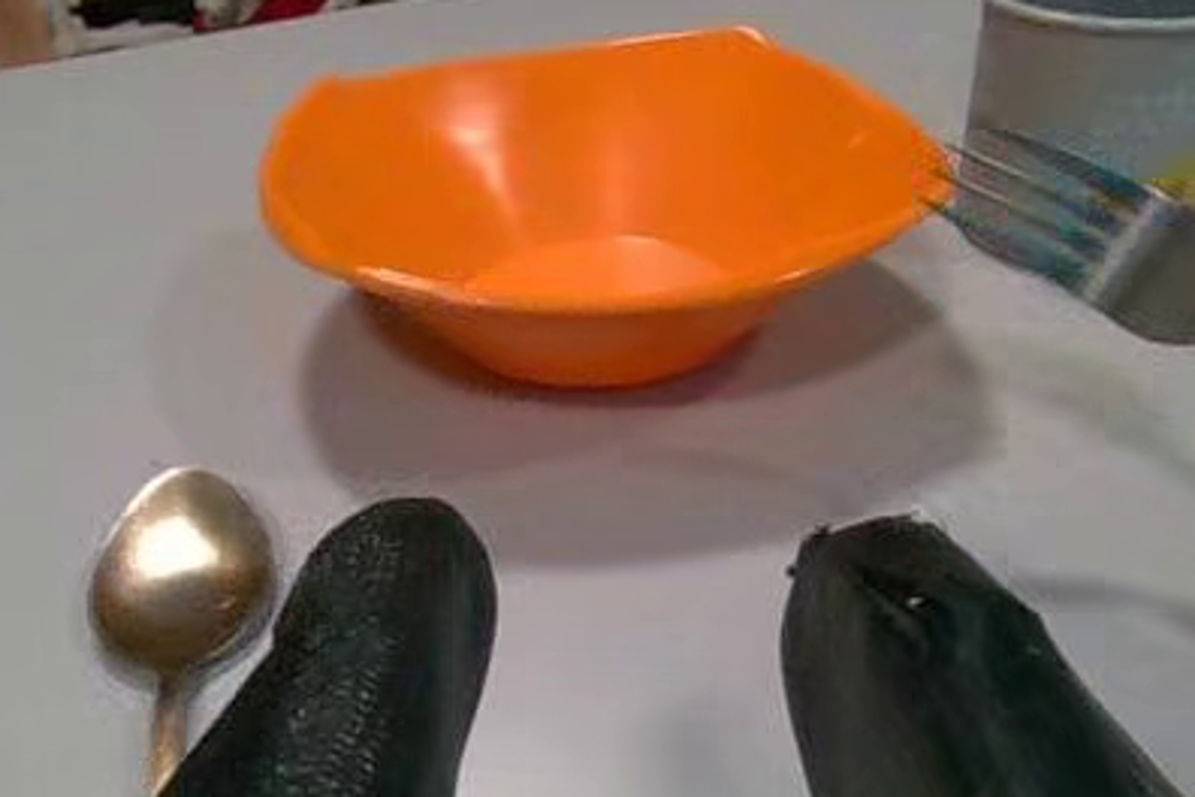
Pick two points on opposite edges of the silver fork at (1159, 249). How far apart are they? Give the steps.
Real span: about 2.5 cm
Edges: (1123, 323), (1184, 202)
Span in the image = sqrt((1184 - 1123)^2 + (323 - 202)^2) = 136 px
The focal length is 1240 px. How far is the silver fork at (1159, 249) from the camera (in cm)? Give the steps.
Depth = focal length * real span / span in the image = 1240 * 2.5 / 136 = 22.8 cm
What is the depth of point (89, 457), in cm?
32.3
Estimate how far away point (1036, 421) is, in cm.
31.8
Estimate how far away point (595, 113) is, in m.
0.400
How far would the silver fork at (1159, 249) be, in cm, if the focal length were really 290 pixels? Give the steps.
Depth = focal length * real span / span in the image = 290 * 2.5 / 136 = 5.3 cm
